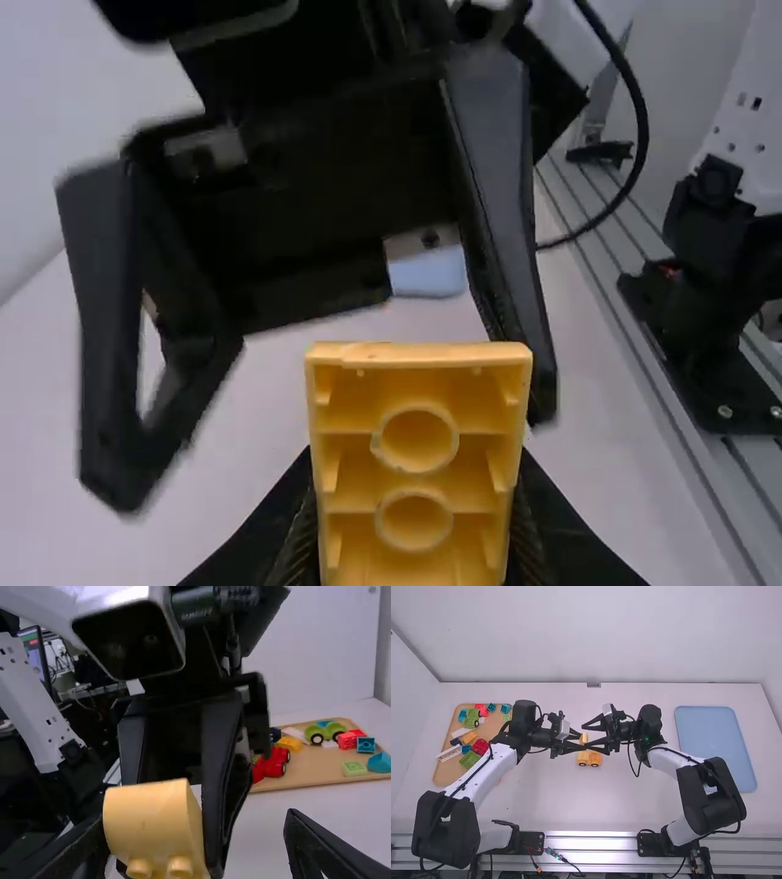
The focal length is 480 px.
**Distance of the yellow block at pixel column 415, row 471 from the lens?**
71 millimetres

**Which is closer to the camera if you compare the spot at pixel column 9, row 332 and the spot at pixel column 320, row 300?**
the spot at pixel column 320, row 300

**Which is the closer of the two, the spot at pixel column 642, row 289 or the spot at pixel column 557, row 217?**
the spot at pixel column 642, row 289

**As seen in the photo, which lies farther from the camera: the spot at pixel column 55, row 459 or the spot at pixel column 234, row 103?**
the spot at pixel column 55, row 459

**What is the distance between the camera and the spot at pixel column 130, row 287?**
97 millimetres

**What is the true 3D distance from the spot at pixel column 642, row 289 to the yellow block at pixel column 415, row 471?**
504 millimetres

